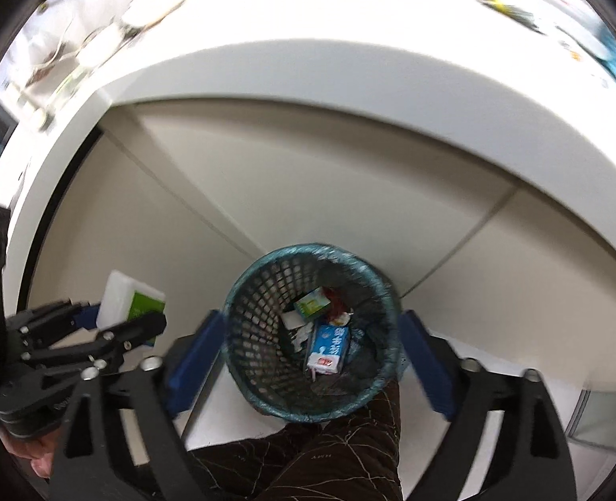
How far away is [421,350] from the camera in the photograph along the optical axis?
85mm

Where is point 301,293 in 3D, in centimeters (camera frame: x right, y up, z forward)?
(-1.5, -9.9, 56.5)

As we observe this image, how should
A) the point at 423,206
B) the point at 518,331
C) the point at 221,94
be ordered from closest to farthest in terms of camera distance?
the point at 221,94 < the point at 423,206 < the point at 518,331

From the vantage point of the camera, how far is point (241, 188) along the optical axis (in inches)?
13.20

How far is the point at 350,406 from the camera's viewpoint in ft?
0.99

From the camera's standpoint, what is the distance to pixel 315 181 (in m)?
0.22

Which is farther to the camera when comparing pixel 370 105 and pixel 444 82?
pixel 370 105

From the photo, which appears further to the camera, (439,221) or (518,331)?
(518,331)

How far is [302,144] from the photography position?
0.17 m

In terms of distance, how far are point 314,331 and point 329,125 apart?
48.2 cm

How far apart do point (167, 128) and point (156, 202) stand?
16.2 cm

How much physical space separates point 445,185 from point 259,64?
0.13 m

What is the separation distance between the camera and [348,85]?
8.4 cm

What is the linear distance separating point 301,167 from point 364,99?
124mm

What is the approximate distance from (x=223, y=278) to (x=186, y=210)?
0.26m

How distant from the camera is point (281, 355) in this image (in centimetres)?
51.7

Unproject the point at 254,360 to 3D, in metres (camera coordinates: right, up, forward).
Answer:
(-0.098, -0.201, 0.412)

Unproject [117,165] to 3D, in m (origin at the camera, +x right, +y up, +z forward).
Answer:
(-0.283, 0.124, 0.264)

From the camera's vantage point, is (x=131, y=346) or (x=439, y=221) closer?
(x=131, y=346)

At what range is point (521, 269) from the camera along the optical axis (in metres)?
0.15

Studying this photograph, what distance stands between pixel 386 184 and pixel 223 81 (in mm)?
131

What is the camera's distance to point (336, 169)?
186 millimetres

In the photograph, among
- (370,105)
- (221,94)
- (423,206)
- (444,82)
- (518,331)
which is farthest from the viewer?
(518,331)
